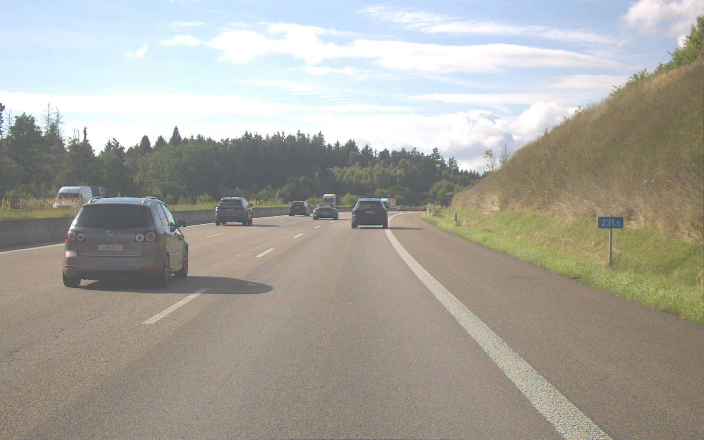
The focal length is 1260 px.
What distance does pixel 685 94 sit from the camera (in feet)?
206

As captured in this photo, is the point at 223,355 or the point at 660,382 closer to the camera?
the point at 660,382

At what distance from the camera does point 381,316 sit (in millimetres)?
16386

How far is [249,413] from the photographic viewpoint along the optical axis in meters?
8.98

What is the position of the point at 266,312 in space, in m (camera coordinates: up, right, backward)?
(-1.30, -1.12, -16.92)

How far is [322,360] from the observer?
11.9 meters

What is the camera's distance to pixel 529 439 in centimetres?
801

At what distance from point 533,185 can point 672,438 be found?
66.5 metres

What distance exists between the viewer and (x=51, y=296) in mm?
19077

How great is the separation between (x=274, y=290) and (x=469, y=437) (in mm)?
12928

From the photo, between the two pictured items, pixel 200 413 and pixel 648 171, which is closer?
pixel 200 413

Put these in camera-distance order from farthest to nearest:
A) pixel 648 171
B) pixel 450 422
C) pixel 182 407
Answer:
1. pixel 648 171
2. pixel 182 407
3. pixel 450 422

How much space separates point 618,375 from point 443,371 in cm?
153

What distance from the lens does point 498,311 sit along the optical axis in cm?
1707

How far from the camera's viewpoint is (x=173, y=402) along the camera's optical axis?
9.41 metres

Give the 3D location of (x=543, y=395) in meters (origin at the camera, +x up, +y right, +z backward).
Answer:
(-1.39, 1.51, -9.75)

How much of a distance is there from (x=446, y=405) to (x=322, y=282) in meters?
13.3

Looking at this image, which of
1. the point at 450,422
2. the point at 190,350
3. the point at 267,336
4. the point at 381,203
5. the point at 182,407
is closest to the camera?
the point at 450,422

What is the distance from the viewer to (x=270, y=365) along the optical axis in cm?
1167

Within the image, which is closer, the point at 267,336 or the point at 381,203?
the point at 267,336

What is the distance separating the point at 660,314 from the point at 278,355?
6.53 meters

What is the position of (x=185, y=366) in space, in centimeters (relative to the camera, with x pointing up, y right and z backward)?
(-137, -150, -1147)

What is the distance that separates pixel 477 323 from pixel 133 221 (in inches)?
260
